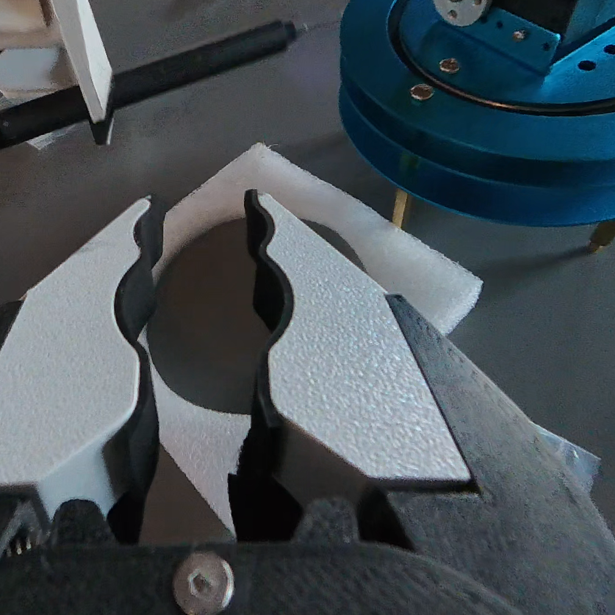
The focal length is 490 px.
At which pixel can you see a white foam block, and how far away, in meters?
[323,208], 0.210 meters

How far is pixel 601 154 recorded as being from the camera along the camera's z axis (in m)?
0.134

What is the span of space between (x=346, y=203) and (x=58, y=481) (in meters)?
0.169

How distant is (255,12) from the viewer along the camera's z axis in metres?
0.296

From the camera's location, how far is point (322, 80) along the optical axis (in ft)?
0.863

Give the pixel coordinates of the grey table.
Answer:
(577,321)

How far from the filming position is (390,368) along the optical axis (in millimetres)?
86

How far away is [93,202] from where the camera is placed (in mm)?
230

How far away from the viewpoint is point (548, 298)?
201 mm

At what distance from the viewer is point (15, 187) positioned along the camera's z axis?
0.237 meters

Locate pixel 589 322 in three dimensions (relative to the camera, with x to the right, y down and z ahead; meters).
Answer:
(0.095, 0.002, 0.197)

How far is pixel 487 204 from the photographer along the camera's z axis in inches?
6.23

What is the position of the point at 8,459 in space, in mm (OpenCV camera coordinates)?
(-41, 20, 63)
